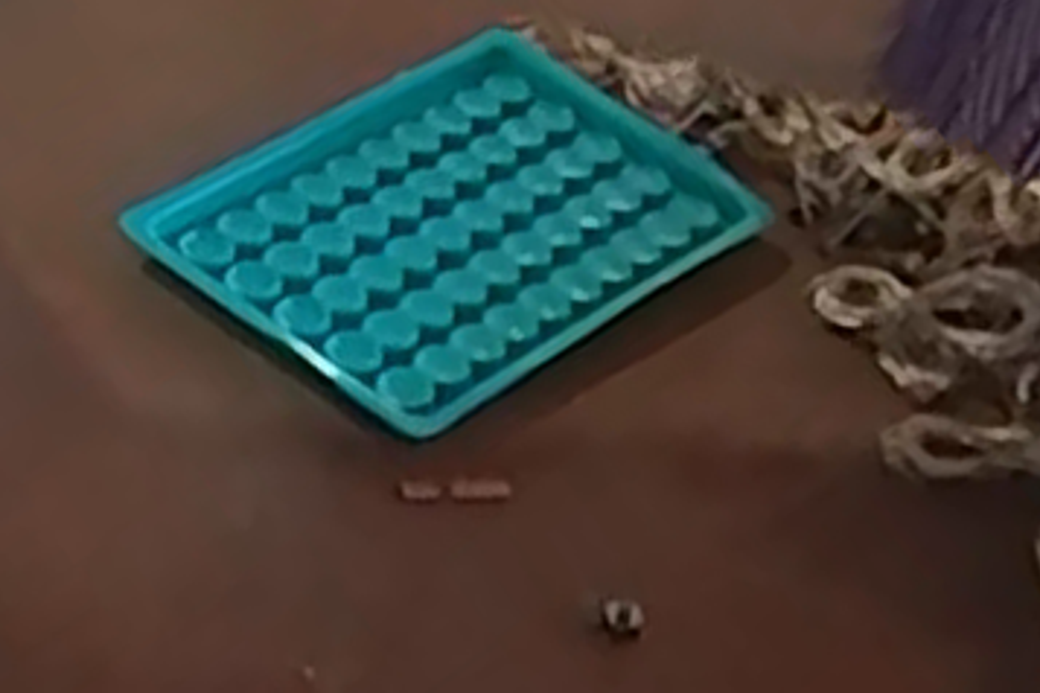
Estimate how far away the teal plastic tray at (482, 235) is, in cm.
45.2
